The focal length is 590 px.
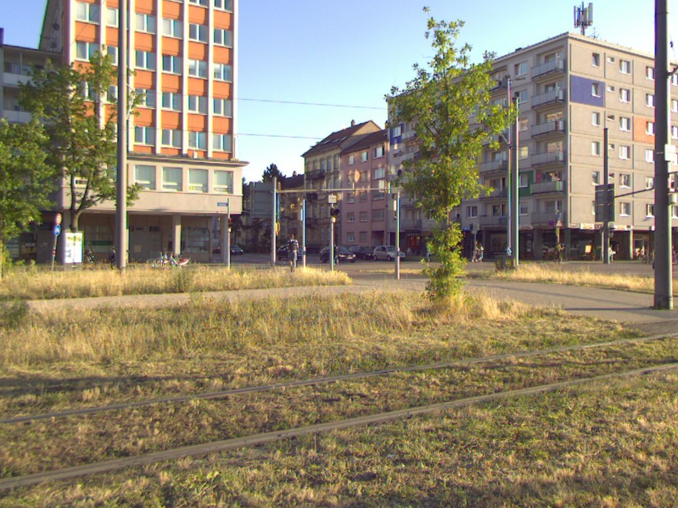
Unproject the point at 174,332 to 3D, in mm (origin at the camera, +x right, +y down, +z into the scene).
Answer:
(-2394, 1094, 8657)

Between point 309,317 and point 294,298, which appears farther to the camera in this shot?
point 294,298

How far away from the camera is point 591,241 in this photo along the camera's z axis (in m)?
59.2

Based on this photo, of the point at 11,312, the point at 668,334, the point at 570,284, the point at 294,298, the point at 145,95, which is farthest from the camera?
the point at 145,95

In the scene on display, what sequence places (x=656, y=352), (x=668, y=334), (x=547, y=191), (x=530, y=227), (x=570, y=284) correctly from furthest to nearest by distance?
(x=530, y=227) > (x=547, y=191) > (x=570, y=284) > (x=668, y=334) > (x=656, y=352)

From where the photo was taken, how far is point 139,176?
4510 cm

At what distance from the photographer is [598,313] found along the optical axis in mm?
11724

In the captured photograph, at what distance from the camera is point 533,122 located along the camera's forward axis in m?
58.0

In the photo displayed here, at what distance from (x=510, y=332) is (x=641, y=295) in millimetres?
7632

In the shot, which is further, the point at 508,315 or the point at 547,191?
the point at 547,191

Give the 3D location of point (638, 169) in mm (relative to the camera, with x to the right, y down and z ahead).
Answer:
(31177, -8468, 61423)

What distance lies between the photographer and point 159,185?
45.8 meters

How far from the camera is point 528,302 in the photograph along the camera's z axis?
41.7 ft

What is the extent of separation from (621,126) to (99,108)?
49.5 m

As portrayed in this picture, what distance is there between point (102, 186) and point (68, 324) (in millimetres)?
28819

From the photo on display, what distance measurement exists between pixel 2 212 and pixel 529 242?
56036 millimetres

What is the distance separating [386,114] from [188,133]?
42.6 metres

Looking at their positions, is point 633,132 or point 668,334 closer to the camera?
point 668,334

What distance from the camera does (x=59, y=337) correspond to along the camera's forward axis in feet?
30.5

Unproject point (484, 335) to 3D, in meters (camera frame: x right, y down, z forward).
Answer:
(2.20, 1.19, 9.02)

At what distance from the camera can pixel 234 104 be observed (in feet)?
160

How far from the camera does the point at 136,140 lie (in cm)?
4525

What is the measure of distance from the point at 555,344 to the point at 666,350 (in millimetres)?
1432
